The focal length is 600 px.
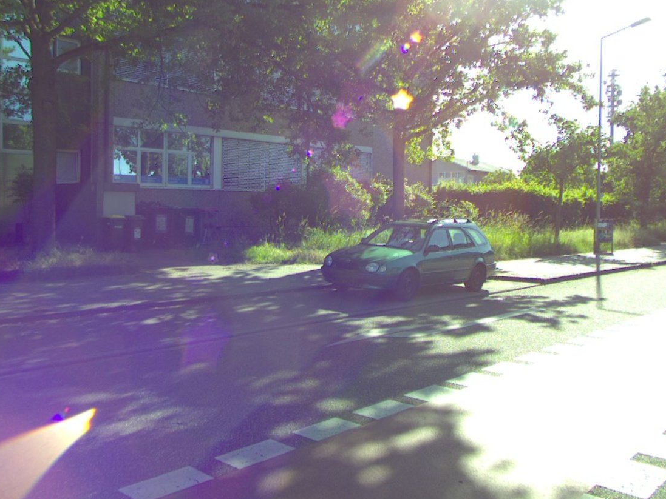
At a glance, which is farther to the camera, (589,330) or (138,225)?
(138,225)

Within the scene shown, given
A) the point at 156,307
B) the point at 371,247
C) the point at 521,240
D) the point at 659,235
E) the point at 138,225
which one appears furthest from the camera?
the point at 659,235

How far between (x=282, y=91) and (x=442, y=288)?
17.0 ft

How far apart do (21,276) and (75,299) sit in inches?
79.3

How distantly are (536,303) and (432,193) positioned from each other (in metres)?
20.8

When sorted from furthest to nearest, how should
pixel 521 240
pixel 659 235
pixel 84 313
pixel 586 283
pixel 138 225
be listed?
1. pixel 659 235
2. pixel 521 240
3. pixel 138 225
4. pixel 586 283
5. pixel 84 313

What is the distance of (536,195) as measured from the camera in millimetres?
32391

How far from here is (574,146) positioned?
27970mm

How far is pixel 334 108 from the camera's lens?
11981mm

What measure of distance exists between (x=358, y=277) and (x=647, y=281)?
7.93 meters

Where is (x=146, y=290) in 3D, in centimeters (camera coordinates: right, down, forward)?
(-319, 67, 999)

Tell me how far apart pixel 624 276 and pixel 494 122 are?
8.52m

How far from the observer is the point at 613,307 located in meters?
11.0

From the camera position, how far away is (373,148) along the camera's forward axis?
3212 cm

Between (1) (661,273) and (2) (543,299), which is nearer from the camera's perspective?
(2) (543,299)

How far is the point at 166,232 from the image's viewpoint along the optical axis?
18.9m

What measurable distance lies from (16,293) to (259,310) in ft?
12.6

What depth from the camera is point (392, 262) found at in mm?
10863

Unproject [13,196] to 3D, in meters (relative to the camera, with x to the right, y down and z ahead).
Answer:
(-10.12, -1.62, 17.83)

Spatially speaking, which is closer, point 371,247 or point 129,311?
point 129,311

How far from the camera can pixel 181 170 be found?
2564cm

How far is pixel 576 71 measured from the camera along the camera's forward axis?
816 inches

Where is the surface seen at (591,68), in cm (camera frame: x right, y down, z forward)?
(797, -551, 2012)
